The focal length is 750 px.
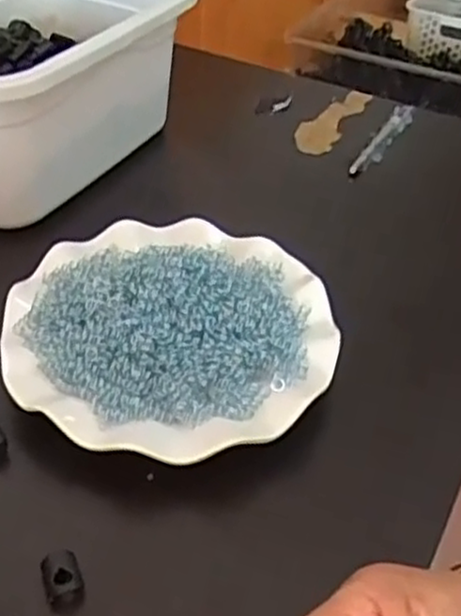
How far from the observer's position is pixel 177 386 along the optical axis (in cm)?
39.3

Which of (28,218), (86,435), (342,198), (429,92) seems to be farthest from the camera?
(429,92)

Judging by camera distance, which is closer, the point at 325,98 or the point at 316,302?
the point at 316,302

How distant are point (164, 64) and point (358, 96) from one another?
0.19 meters

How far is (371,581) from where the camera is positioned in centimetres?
27.1

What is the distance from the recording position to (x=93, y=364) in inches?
15.60

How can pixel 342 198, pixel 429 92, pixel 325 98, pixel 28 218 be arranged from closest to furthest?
pixel 28 218 < pixel 342 198 < pixel 325 98 < pixel 429 92

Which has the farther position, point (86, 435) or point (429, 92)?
point (429, 92)

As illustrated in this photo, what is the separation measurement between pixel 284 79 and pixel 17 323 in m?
0.40

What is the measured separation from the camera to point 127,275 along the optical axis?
445 millimetres

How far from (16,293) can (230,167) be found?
0.28 meters

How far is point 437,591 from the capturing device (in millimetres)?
266

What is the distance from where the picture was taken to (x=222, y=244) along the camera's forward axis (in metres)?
0.49

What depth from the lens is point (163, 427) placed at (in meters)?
0.38

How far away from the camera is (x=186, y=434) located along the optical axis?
376 mm

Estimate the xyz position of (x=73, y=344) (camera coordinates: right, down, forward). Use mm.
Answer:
(-85, 20, 403)

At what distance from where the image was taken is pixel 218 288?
17.27 inches

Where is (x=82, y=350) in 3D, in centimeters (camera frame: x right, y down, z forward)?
(-8.0, 2.3, 40.1)

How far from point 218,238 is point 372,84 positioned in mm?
763

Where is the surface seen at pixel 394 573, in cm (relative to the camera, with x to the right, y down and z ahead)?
(5.7, 9.2, 27.3)

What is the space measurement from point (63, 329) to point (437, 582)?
23.0cm

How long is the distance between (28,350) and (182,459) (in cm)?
10.7

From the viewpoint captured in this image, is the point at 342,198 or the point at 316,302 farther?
the point at 342,198
